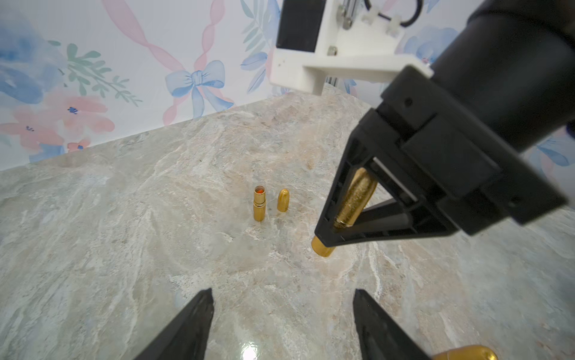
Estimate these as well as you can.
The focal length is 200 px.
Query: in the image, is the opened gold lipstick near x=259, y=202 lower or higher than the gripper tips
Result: Higher
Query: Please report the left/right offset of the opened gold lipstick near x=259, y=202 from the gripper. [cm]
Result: Left by 3 cm
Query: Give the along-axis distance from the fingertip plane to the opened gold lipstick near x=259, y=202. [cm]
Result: 19 cm
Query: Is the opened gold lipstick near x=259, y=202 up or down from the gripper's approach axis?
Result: Down
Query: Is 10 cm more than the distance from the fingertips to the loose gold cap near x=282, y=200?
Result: No
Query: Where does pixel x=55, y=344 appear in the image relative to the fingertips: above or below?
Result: Below
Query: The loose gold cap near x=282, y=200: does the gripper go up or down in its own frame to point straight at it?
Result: Down
